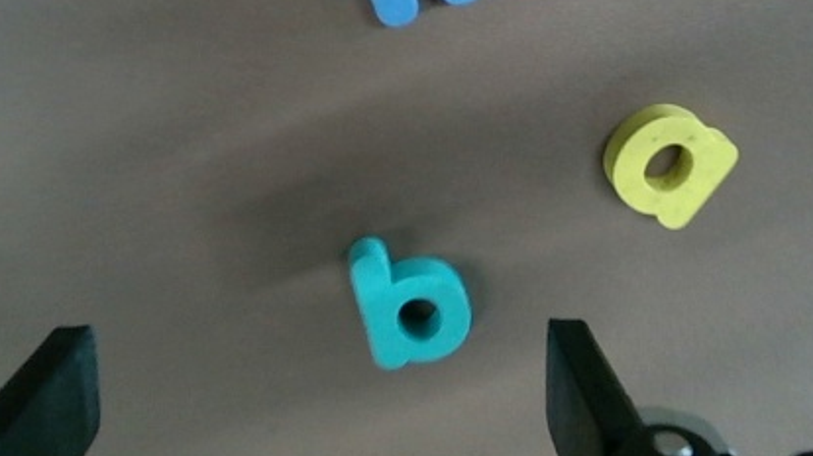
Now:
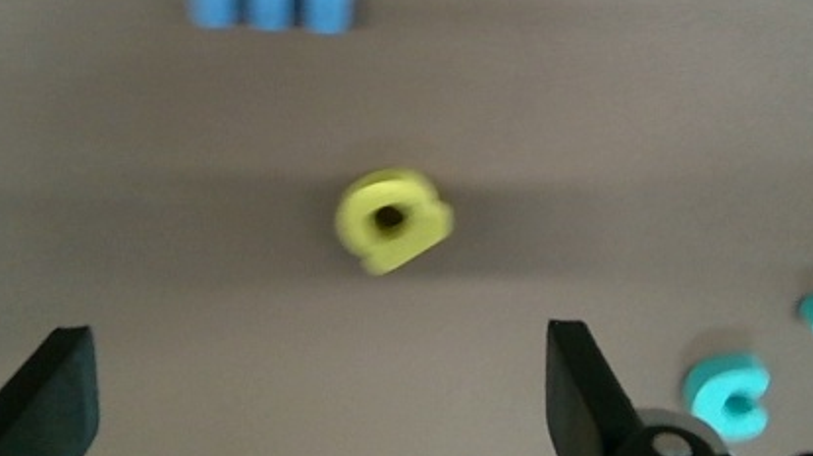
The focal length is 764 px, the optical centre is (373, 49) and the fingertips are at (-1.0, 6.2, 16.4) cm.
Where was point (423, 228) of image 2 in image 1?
[705, 163]
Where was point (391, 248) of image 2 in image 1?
[683, 195]
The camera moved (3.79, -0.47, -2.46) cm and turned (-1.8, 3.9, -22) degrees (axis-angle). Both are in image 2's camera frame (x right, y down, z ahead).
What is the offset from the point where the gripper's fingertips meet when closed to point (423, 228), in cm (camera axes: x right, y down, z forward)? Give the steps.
Match in image 1: (705, 163)
Lens distortion: small
Without the rotation = (705, 163) rotated by (1.8, -3.9, 22) degrees = (585, 239)
Disparity in x = 585 - 423 = 162 px
Pixels from centre = 585 - 373 = 212 px
Depth = (focal length * move right - pixels from centre * move ahead) / disparity = (764 * 3.79 - 212 * (-2.46)) / 162 = (2895.56 - (-521.52)) / 162 = 3417.08 / 162 = 21.1 cm
Right of the camera = (x - centre x) * depth / focal length = (423 - 373) * 21.1 / 764 = 1.4 cm
Down from the camera = (y - centre y) * depth / focal length = (228 - 49) * 21.1 / 764 = 4.9 cm
Offset = (right, down, depth) - fingertips = (1.4, 4.9, 21.1) - (-1.0, 6.2, 16.4) = (2.4, -1.3, 4.7) cm
Is that point where the fingertips would close? no
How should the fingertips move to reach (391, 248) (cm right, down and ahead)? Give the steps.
Match in image 1: (683, 195)
Lens distortion: small
Without the rotation = (683, 195) rotated by (1.8, -3.9, 22) degrees = (553, 260)
Disparity in x = 553 - 391 = 162 px
Pixels from centre = 553 - 373 = 180 px
Depth = (focal length * move right - pixels from centre * move ahead) / disparity = (764 * 3.79 - 180 * (-2.46)) / 162 = (2895.56 - (-442.8)) / 162 = 3338.36 / 162 = 20.6 cm
Right of the camera = (x - centre x) * depth / focal length = (391 - 373) * 20.6 / 764 = 0.5 cm
Down from the camera = (y - centre y) * depth / focal length = (248 - 49) * 20.6 / 764 = 5.4 cm
Offset = (right, down, depth) - fingertips = (0.5, 5.4, 20.6) - (-1.0, 6.2, 16.4) = (1.5, -0.8, 4.2) cm
Is that point where the fingertips would close? no
